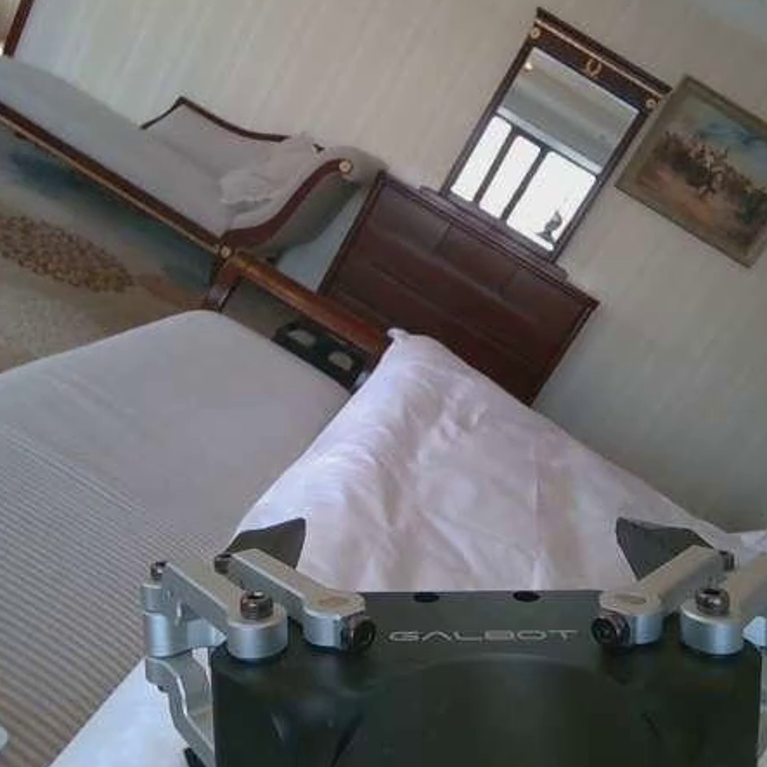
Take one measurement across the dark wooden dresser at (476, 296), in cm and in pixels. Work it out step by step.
Actual size ≈ 114.0 cm
Opposite edges: (352, 230), (569, 346)
Size in the image = √((569 - 352)² + (346 - 230)²) = 246 px
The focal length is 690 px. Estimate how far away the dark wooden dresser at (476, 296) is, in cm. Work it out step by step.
Depth = focal length · actual size / size in the image = 690 · 114.0 / 246 = 319.8 cm
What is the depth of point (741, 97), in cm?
328.1
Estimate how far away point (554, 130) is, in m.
3.378
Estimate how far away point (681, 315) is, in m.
3.552
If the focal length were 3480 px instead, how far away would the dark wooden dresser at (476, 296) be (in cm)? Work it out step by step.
Depth = focal length · actual size / size in the image = 3480 · 114.0 / 246 = 1612.7 cm
